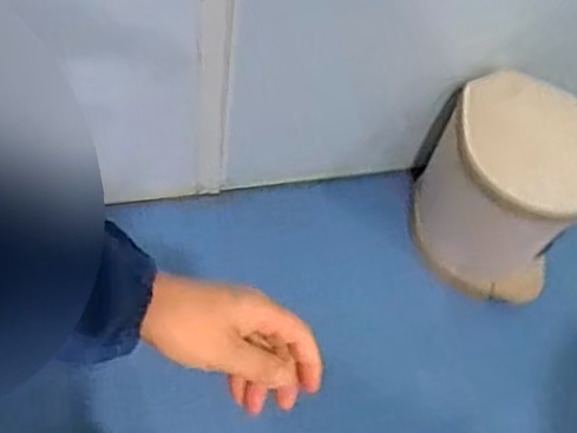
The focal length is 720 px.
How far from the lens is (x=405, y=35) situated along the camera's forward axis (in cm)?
133.1

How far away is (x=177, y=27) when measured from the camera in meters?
1.138

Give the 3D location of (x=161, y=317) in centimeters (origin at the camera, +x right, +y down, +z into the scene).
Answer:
(-7.6, 6.0, 43.2)

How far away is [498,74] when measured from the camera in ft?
4.418

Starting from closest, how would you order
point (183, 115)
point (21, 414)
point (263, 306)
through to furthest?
point (263, 306)
point (21, 414)
point (183, 115)

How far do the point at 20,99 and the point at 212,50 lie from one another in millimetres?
360

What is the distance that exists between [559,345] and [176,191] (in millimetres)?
814

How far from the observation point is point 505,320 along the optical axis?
1509 mm

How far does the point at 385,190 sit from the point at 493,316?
0.336 metres

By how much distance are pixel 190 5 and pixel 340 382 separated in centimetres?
76.4

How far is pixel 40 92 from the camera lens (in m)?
1.237

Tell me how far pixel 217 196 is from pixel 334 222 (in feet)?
0.824

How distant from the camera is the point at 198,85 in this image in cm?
127.1

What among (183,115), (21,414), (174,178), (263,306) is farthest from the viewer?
(174,178)

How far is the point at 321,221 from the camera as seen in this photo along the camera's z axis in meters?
1.534

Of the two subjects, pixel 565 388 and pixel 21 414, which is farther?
pixel 565 388

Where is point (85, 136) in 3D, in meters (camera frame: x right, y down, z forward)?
(-0.387, -0.152, 1.343)

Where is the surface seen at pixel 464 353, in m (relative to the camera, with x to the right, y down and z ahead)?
(0.336, 0.262, 1.472)

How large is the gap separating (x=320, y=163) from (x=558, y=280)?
1.751 ft

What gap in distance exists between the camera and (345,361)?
56.89 inches

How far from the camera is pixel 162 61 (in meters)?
1.208

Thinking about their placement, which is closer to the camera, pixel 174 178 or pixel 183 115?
pixel 183 115

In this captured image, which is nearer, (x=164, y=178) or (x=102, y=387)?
(x=102, y=387)
